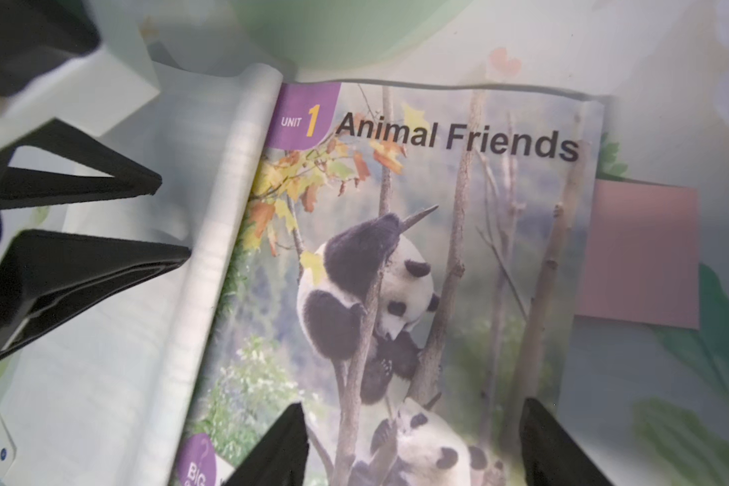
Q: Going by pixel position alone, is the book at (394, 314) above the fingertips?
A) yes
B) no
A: A
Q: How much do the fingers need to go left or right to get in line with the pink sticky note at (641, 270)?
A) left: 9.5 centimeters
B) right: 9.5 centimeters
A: B
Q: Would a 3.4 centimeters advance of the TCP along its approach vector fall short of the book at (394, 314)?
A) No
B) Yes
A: B
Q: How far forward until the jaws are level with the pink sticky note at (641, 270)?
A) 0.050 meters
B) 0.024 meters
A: A
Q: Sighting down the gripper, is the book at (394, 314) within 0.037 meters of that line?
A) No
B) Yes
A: B
